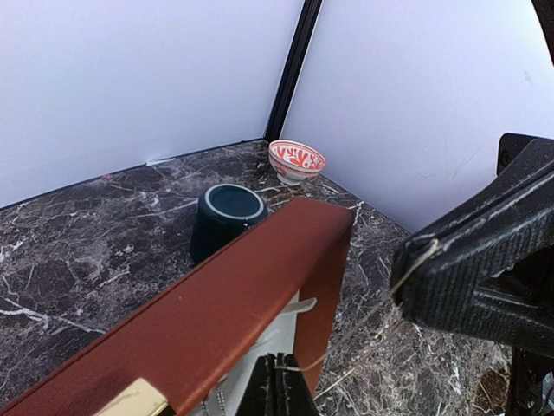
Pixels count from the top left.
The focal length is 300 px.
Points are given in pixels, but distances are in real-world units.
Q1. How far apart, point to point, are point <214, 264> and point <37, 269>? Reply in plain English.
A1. 32.7 centimetres or so.

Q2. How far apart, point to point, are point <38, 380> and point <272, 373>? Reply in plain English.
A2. 26.1 centimetres or so.

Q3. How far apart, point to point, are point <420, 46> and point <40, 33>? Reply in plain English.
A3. 66.4 centimetres or so.

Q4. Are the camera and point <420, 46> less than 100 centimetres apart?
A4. yes

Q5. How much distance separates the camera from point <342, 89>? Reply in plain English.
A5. The camera is 64.4 centimetres from point <342, 89>.

